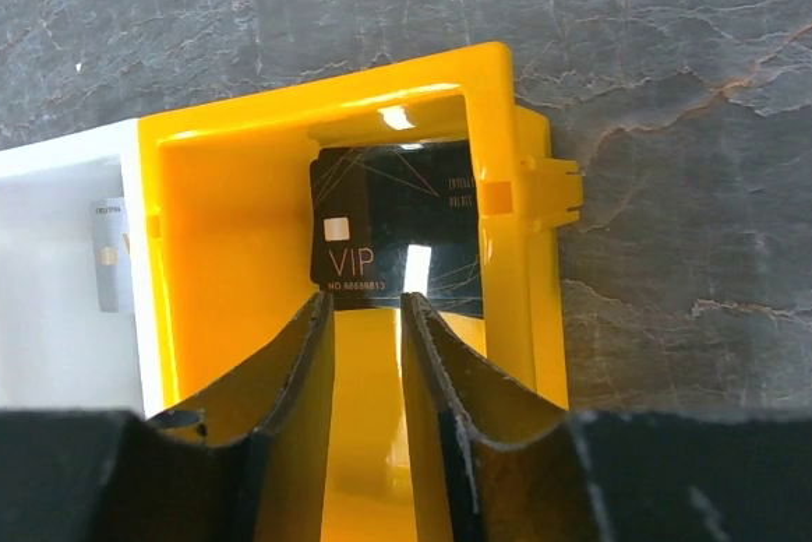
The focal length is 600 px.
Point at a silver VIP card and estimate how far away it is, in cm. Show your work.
Pixel: (110, 221)
Edges: (108, 199), (116, 312)
Size in pixels = √((116 - 108)² + (312 - 199)²) = 113 px
Real size ≈ 5.4 cm
Depth = focal length · real size / size in pixels = 600 · 5.4 / 113 = 28.7 cm
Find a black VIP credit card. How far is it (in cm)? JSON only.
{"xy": [389, 190], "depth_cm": 22.0}
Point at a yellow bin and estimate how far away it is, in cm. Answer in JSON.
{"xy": [229, 151], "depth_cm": 19.9}
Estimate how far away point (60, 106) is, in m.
0.34
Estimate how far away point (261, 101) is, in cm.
16.8
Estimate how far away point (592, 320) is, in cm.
20.2
